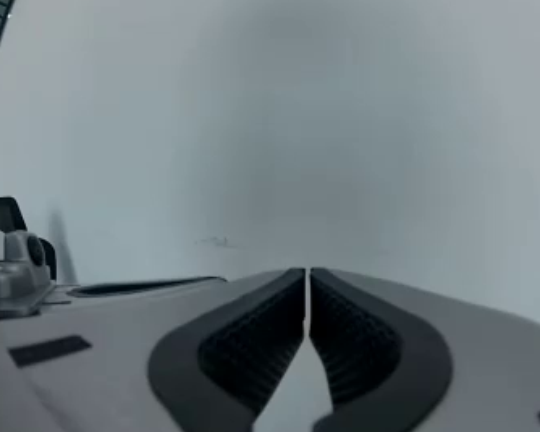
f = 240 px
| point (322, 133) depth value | 39.8 centimetres |
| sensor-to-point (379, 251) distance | 40.1 centimetres |
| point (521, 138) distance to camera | 26.1 centimetres |
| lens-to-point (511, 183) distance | 28.5 centimetres |
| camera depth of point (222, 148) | 48.3 centimetres |
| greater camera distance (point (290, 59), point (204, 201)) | point (204, 201) |
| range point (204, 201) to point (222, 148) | 12.1 centimetres |
